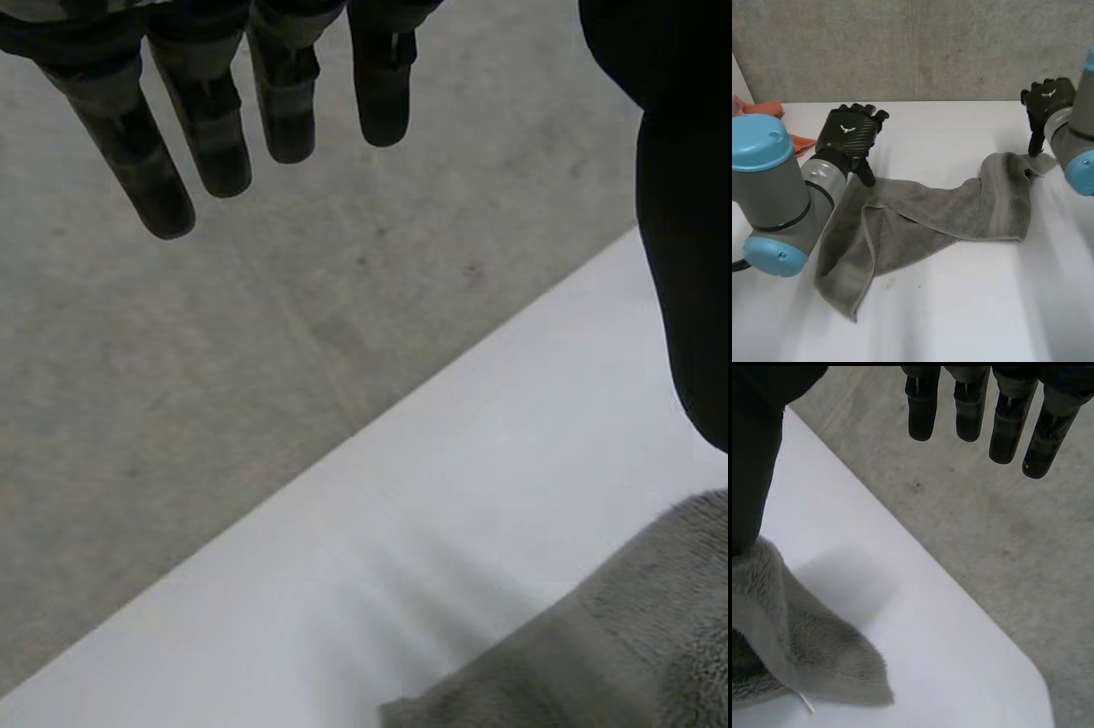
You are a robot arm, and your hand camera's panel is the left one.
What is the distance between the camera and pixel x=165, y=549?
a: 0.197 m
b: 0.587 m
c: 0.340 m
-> b
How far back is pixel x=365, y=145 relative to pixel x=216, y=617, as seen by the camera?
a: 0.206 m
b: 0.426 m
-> a
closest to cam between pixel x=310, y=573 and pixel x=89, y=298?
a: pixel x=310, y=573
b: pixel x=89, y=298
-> a
